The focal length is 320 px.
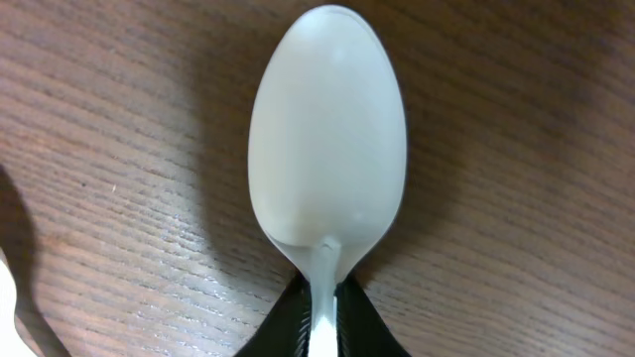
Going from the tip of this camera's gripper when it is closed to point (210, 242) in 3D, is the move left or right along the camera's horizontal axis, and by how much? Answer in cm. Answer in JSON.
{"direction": "left", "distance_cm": 2.9}

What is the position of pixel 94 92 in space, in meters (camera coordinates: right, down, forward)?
(-0.051, -0.020, 0.072)

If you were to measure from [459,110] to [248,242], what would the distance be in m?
0.06

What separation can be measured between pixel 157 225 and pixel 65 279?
0.04 m

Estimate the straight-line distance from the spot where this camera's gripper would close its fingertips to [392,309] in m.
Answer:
0.02

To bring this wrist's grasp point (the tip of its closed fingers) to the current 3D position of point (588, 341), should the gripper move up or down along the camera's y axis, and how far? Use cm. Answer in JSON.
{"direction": "down", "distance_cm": 1.9}

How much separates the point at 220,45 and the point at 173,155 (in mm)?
29

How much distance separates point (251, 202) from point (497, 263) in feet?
0.23

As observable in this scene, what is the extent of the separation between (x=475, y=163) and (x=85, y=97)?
93 mm

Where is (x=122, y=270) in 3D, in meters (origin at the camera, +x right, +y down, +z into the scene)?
(-0.057, 0.026, 0.092)

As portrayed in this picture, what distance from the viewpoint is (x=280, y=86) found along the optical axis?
7.0cm

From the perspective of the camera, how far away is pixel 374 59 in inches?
2.65

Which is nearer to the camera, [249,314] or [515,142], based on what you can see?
[515,142]

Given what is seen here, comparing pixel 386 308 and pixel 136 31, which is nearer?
pixel 136 31

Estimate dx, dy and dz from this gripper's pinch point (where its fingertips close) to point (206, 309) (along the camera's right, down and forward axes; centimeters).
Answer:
(-3.3, 0.6, 0.2)

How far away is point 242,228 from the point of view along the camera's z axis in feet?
0.28

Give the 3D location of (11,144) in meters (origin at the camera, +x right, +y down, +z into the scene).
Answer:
(-0.074, -0.009, 0.077)

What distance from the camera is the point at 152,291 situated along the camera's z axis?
95 mm

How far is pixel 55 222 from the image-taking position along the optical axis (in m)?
0.09

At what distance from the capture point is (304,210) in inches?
3.14

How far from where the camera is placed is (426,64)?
0.228 ft

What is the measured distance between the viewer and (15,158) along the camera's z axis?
7.8 cm

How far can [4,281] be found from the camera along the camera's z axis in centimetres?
8.4

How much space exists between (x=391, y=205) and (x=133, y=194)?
6.6 cm
